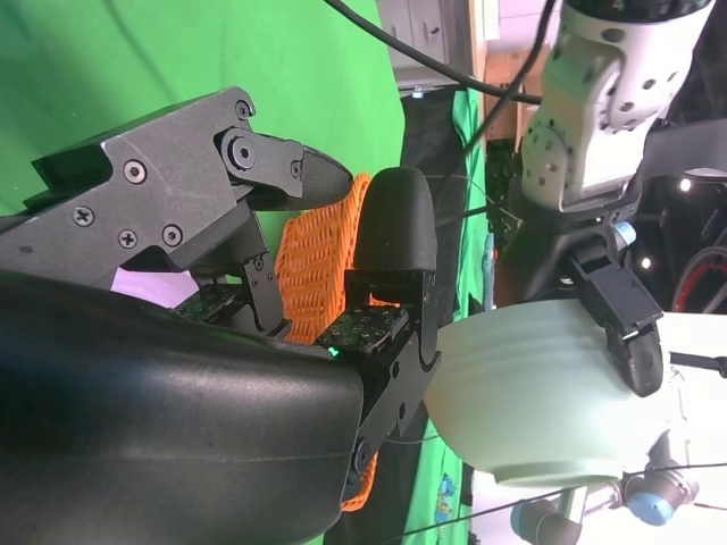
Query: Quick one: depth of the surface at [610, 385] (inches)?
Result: The distance from the camera to the surface at [610, 385] comes out to 10 in.
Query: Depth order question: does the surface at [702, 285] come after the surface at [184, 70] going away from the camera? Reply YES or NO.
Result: YES
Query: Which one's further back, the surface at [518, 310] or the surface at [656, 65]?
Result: From the camera's viewpoint, the farther of the surface at [518, 310] and the surface at [656, 65] is the surface at [518, 310].
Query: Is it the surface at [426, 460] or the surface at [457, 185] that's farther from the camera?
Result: Between the surface at [426, 460] and the surface at [457, 185], the object deeper in the scene is the surface at [457, 185].
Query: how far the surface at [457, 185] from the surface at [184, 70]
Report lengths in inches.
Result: Straight-line distance, the surface at [457, 185] to the surface at [184, 70]: 36 in.
